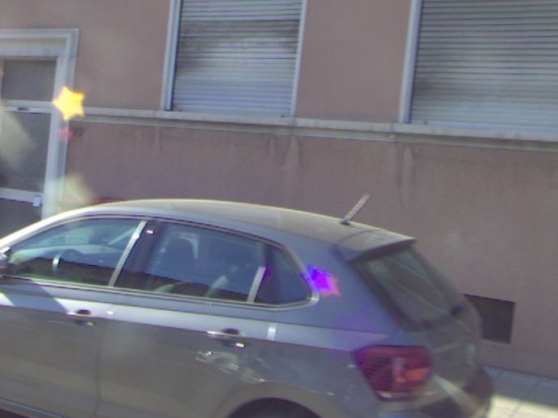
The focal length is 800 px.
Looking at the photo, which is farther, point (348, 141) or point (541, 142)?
point (348, 141)

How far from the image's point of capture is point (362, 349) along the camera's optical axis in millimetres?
3579

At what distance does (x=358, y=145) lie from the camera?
26.8 ft

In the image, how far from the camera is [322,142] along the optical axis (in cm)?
831

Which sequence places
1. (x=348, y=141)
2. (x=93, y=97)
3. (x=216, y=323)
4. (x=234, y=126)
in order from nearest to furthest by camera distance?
(x=216, y=323), (x=348, y=141), (x=234, y=126), (x=93, y=97)

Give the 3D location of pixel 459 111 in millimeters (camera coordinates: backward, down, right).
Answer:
(-7927, -892, 1678)

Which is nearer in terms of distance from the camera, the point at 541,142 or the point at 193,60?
the point at 541,142

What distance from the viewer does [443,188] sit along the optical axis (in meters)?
7.82

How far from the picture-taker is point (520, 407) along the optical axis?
6.33 meters

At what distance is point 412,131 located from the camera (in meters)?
7.89

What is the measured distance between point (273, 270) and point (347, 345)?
49 centimetres

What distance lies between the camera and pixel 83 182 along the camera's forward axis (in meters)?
9.61

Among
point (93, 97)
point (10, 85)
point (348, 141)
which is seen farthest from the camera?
point (10, 85)

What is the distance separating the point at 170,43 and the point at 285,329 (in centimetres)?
608

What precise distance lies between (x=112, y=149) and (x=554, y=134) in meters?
4.83

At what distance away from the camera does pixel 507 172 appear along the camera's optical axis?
7606 mm

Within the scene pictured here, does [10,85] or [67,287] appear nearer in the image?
[67,287]

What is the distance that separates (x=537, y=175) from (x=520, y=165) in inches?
6.5

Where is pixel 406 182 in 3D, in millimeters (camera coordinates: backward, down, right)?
(-7960, -247, 1198)

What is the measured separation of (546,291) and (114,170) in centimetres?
485

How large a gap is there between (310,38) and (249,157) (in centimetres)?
136

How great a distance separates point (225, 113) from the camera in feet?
29.4

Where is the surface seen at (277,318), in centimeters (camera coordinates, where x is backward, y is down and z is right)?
(-377, 50, -2)
